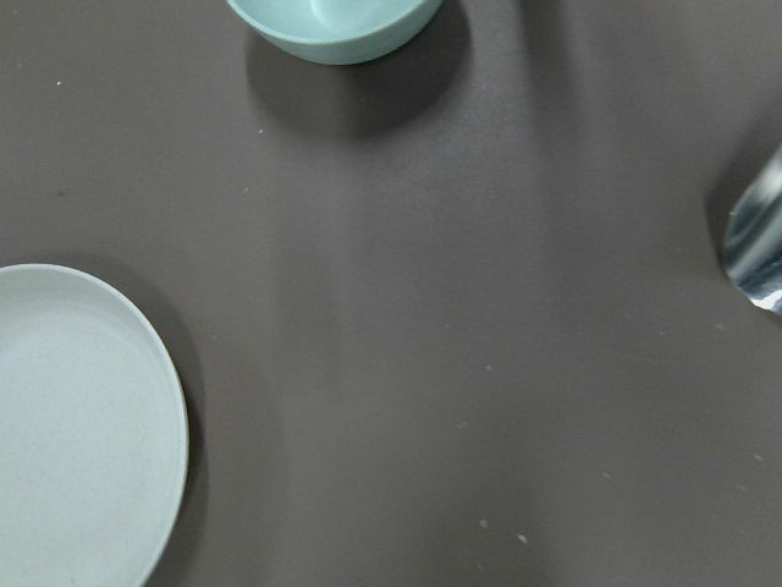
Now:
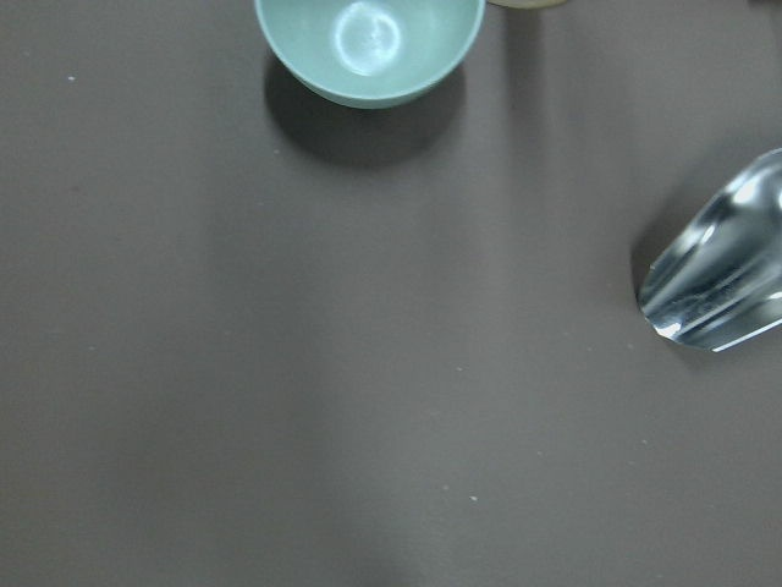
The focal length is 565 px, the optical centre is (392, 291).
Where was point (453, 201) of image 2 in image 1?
[468, 164]
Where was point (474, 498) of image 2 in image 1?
[524, 539]
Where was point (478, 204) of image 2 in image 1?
[498, 165]
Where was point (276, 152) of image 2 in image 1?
[262, 133]
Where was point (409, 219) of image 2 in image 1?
[416, 191]
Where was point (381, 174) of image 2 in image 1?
[380, 143]
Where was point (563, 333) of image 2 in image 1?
[624, 314]
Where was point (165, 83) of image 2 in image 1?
[146, 77]
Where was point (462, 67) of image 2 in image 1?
[468, 12]
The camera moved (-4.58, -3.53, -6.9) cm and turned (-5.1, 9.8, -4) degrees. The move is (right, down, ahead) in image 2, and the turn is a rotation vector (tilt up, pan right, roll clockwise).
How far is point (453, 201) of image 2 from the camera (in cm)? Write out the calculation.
Same point in image 1: (468, 164)
Lens distortion: small
With the camera's turn undone = (468, 164) rotated by (5.1, -9.8, 4) degrees = (382, 114)
Parallax in y = 114 - 201 = -87 px
Pixels from centre = 114 - 291 = -177 px
Depth = (focal length * move down - pixels from centre * move ahead) / parallax = (565 * (-3.53) - (-177) * (-6.9)) / (-87) = (-1994.45 - 1221.3) / (-87) = -3215.75 / (-87) = 37.0 cm
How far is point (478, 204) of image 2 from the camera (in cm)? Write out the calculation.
Same point in image 1: (498, 165)
Lens distortion: small
With the camera's turn undone = (498, 165) rotated by (5.1, -9.8, 4) degrees = (412, 118)
Parallax in y = 118 - 204 = -86 px
Pixels from centre = 118 - 291 = -173 px
Depth = (focal length * move down - pixels from centre * move ahead) / parallax = (565 * (-3.53) - (-173) * (-6.9)) / (-86) = (-1994.45 - 1193.7) / (-86) = -3188.15 / (-86) = 37.1 cm
